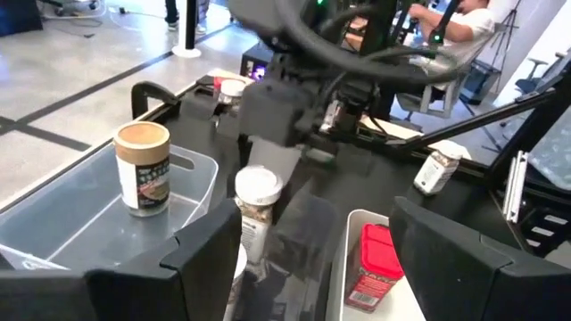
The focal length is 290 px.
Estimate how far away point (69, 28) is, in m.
3.013
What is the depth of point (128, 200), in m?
0.373
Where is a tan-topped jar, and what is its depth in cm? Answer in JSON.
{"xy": [143, 167], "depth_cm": 33.8}
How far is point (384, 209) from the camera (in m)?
0.531
